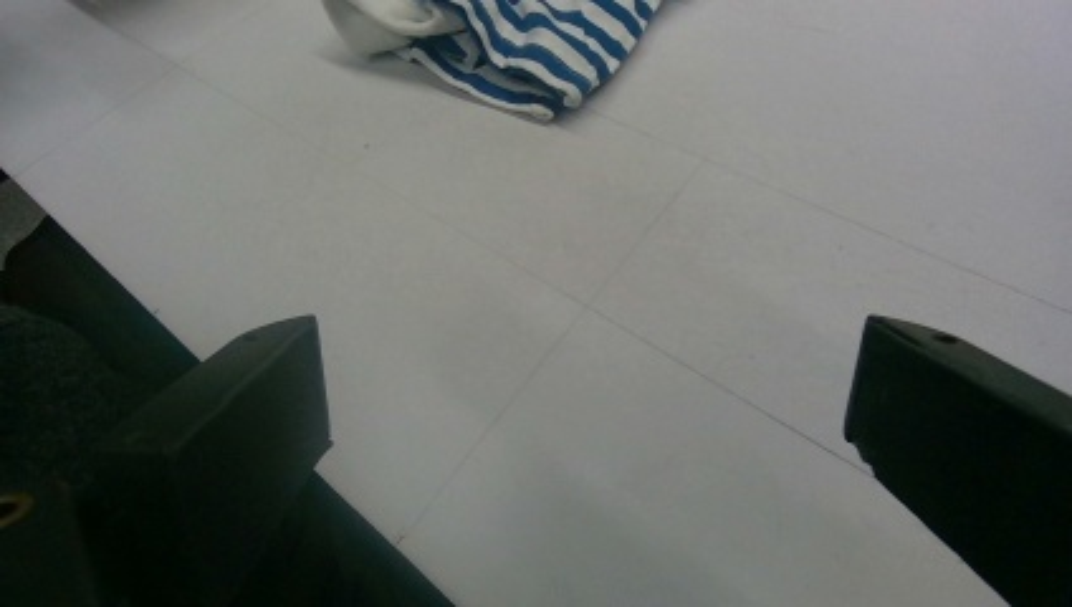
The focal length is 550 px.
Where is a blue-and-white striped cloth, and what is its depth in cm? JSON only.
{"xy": [542, 49], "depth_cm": 26.1}
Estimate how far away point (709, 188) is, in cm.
23.9
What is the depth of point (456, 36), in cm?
28.3
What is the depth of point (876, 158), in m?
0.236
